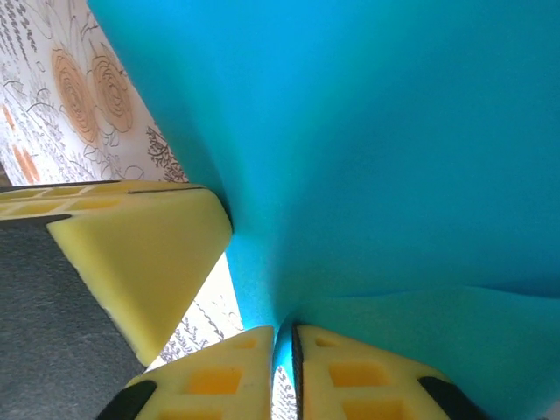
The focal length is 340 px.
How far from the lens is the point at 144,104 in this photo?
0.10m

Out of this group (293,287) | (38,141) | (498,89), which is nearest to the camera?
(498,89)

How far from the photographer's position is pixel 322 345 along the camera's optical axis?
0.250 ft

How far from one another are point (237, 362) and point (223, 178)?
4.5 cm

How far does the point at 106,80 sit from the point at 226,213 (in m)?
0.07

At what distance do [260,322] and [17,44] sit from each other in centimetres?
18.9

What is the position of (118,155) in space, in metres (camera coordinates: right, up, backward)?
(-0.066, 0.022, -0.136)

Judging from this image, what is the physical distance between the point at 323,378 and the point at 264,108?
53 millimetres

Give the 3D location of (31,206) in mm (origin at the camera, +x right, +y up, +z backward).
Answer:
(-56, 1, -76)

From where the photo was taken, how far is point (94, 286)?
65mm

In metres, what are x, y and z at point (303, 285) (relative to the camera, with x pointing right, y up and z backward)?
(0.005, -0.018, -0.083)

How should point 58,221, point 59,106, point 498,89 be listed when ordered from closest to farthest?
point 498,89 < point 58,221 < point 59,106

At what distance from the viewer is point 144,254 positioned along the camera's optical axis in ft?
0.24

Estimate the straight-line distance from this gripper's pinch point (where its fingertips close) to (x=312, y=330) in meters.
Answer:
0.01

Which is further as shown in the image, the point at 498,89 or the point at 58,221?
the point at 58,221

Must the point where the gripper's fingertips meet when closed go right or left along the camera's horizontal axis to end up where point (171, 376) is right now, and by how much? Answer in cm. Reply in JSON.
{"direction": "left", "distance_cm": 2.2}

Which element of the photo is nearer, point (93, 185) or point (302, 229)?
point (302, 229)

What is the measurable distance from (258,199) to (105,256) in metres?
0.04

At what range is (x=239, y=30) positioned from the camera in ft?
0.21

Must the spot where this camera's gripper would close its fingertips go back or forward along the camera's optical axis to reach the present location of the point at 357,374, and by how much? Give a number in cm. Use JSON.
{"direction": "back", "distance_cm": 2.3}

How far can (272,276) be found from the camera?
0.296ft

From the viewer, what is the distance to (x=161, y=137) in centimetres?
10.6

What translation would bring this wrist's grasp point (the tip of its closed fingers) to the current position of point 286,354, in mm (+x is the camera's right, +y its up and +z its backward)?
(0, -7, -7)

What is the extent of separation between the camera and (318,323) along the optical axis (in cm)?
8.4

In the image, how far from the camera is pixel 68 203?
77 mm

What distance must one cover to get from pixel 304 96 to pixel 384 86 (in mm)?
15

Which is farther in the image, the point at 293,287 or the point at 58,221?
the point at 293,287
